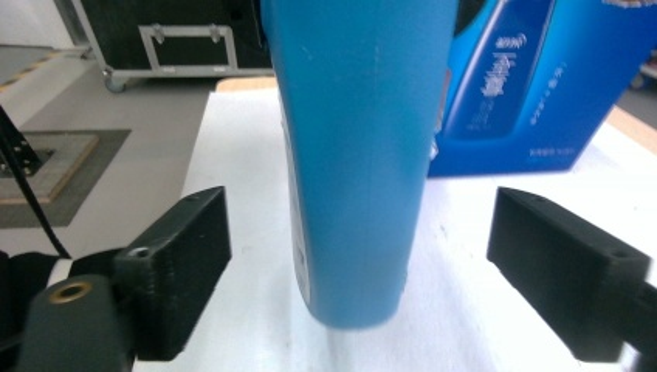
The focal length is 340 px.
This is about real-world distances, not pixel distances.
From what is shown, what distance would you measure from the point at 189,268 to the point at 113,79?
2.169 m

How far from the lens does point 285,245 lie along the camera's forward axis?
260 mm

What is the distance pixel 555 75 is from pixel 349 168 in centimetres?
27.8

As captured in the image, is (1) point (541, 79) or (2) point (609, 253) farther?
(1) point (541, 79)

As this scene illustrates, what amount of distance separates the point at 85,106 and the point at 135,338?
2.136 m

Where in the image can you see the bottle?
(357,155)

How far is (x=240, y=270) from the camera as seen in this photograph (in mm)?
241

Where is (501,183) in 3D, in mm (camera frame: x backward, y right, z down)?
(-323, 167, -2)

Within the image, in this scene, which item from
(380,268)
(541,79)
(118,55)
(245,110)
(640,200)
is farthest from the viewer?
(118,55)

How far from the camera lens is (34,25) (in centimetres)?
225.6

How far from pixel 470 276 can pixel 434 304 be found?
3.9 centimetres

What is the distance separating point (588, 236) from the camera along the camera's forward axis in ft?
0.275

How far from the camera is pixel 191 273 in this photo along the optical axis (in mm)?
95

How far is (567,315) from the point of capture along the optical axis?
0.086 meters

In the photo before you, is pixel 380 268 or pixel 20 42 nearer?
pixel 380 268

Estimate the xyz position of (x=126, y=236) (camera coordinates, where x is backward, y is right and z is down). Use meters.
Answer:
(-1.128, -0.679, 0.171)

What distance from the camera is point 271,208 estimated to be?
290 mm

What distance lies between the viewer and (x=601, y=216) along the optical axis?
29.4 centimetres

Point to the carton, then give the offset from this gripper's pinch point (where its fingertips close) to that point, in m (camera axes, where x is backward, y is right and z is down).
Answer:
(526, 86), offset (-0.156, 0.150, -0.086)
